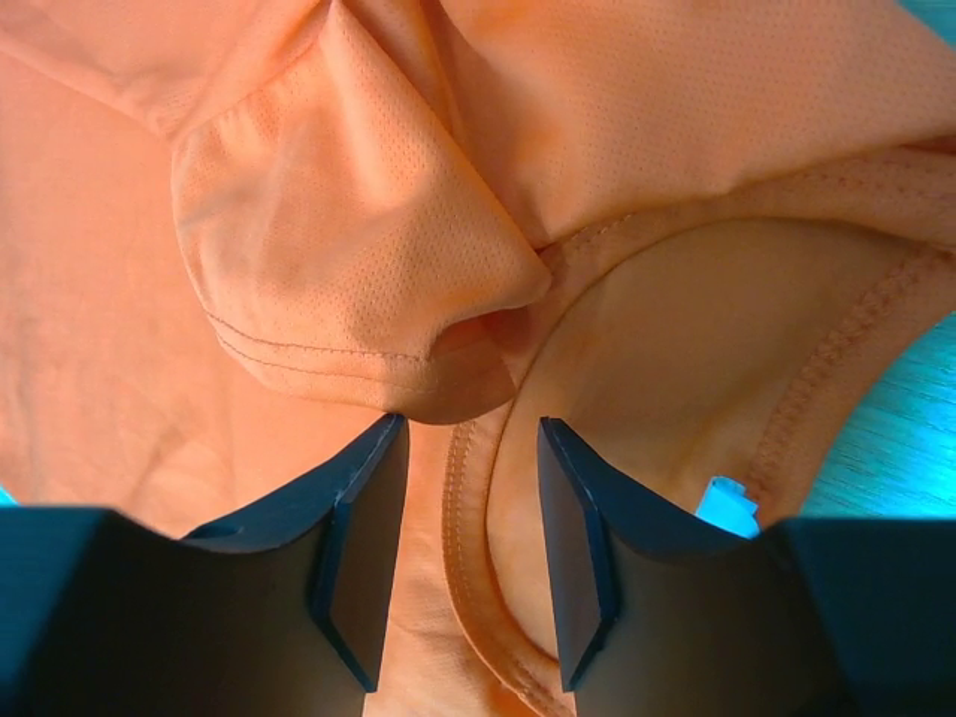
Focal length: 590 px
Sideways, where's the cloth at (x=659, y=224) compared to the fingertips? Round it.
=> The left/right displacement of the cloth at (x=659, y=224) relative to the tool tip is 0.04 m to the right.
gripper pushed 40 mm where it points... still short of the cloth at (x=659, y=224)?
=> No.
